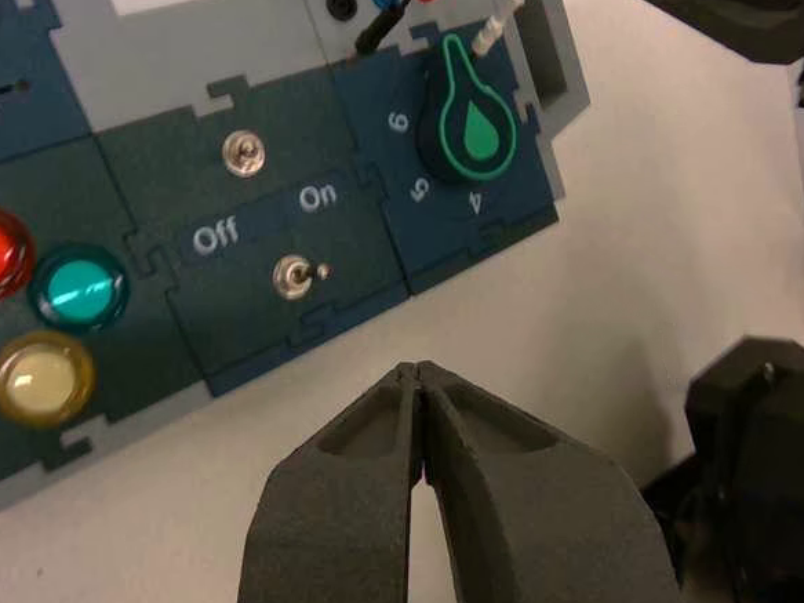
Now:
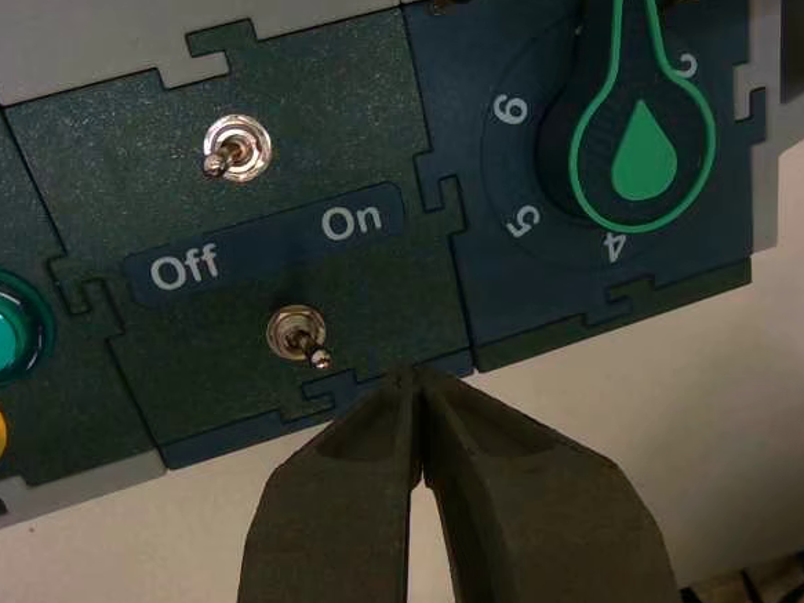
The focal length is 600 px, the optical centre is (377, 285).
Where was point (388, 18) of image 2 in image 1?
[322, 72]
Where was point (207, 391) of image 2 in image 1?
[237, 326]
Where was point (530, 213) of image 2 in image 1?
[422, 183]
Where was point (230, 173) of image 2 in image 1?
[241, 169]
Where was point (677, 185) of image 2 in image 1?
[501, 148]
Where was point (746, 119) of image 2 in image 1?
[527, 122]
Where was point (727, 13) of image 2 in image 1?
[500, 61]
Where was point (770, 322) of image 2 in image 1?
[585, 287]
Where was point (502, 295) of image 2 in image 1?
[417, 239]
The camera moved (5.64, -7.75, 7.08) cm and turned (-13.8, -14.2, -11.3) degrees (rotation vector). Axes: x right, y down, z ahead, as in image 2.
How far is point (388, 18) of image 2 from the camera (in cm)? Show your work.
Same point in image 1: (322, 72)
Lens distortion: small
Without the rotation = (322, 72) rotated by (13.8, 14.2, 11.3) degrees = (539, -108)
Parallax in x = 539 - 388 = 151 px
Pixels from centre = 539 - 377 = 162 px
Depth = (focal length · move right - pixels from centre · move ahead) / parallax = (600 · 5.64 - 162 · 7.08) / 151 = (3384 - 1146.96) / 151 = 2237.04 / 151 = 14.8 cm
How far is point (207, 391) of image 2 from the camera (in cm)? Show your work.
Same point in image 1: (237, 326)
Lens distortion: small
Without the rotation = (237, 326) rotated by (13.8, 14.2, 11.3) degrees = (396, 168)
Parallax in y = 168 - 391 = -223 px
Pixels from centre = 168 - 285 = -117 px
Depth = (focal length · move down - pixels from centre · move ahead) / parallax = (600 · (-7.75) - (-117) · 7.08) / (-223) = (-4650 - (-828.36)) / (-223) = -3821.64 / (-223) = 17.1 cm
